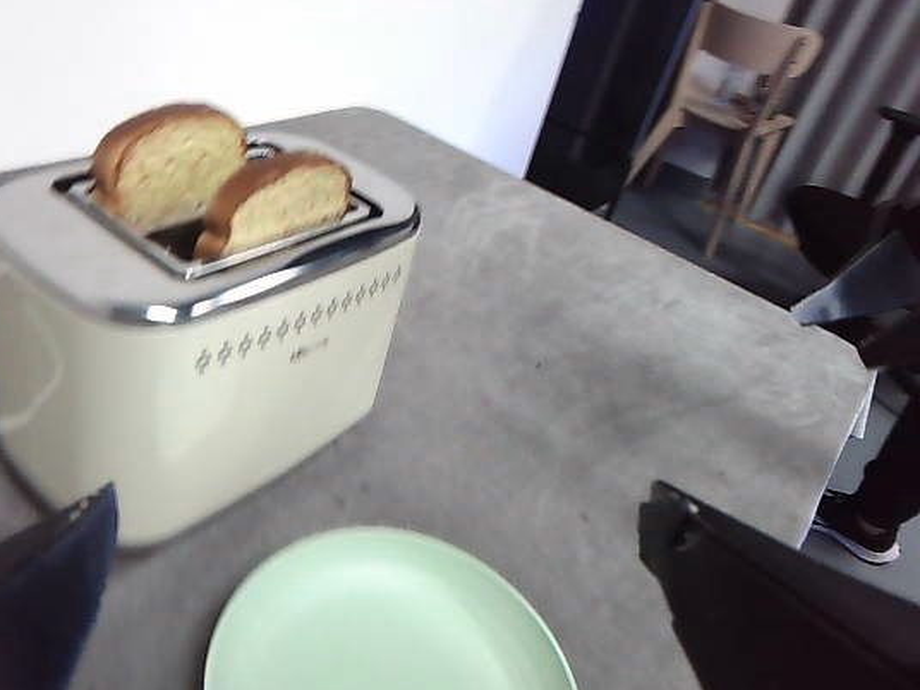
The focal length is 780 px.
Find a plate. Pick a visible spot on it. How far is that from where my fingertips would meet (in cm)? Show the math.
Where the fingertips would meet: at (382, 509), depth: about 13.3 cm
Plate: at (368, 644), depth: about 44.4 cm
Ahead = object depth - fingertip depth = 44.4 - 13.3 = 31.1 cm
Right of the fingertips: about -0.8 cm
Down from the fingertips: about 13.9 cm
Straight-line distance = sqrt(ahead^2 + right^2 + down^2) = sqrt(31.1^2 + (-0.8)^2 + 13.9^2) = 34.1 cm
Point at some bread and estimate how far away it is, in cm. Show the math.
Position in the image: (167, 158)
Edges: (151, 111), (186, 219)
Apparent size = sqrt((186 - 151)^2 + (219 - 111)^2) = 114 px
Real size: about 6.2 cm
Depth = focal length * real size / apparent size = 780 * 6.2 / 114 = 42.4 cm
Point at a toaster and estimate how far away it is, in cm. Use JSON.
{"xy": [177, 378], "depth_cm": 38.7}
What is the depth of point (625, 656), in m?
0.481
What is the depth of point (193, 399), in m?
0.403
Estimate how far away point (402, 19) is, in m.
1.167
